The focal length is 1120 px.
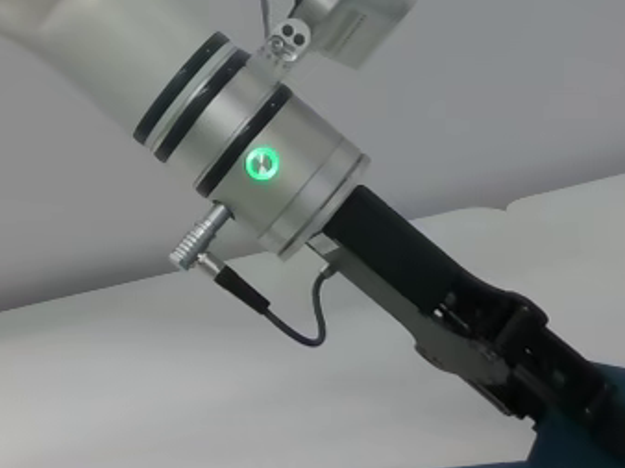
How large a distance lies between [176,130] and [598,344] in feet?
1.009

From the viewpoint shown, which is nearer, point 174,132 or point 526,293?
point 174,132

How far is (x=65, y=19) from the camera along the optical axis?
47.1 centimetres

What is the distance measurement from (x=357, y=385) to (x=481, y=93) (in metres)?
0.327

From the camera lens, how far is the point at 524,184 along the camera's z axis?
0.924 meters

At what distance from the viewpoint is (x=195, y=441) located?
598mm

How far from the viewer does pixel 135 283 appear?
822 mm

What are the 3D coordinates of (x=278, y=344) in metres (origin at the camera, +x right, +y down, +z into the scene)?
(-0.021, 0.069, 0.700)

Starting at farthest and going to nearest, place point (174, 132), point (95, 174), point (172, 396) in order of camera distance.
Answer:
1. point (95, 174)
2. point (172, 396)
3. point (174, 132)

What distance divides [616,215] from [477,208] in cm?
10.4

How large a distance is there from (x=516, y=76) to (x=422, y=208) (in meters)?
0.125

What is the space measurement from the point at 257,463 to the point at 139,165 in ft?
0.983

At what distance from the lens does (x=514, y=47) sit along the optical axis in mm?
874

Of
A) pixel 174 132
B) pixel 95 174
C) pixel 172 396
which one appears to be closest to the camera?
pixel 174 132

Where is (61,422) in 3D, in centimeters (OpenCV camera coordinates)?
(-14.3, 10.8, 63.3)

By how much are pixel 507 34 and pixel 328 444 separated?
411 millimetres

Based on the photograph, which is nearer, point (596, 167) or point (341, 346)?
point (341, 346)

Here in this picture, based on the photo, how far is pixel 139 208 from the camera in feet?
2.672

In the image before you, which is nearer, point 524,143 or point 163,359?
point 163,359

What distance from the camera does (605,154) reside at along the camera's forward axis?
0.939 metres

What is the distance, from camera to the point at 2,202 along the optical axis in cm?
77.3

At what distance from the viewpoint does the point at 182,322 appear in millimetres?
749

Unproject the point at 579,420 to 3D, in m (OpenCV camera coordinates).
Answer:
(0.119, 0.084, 0.520)
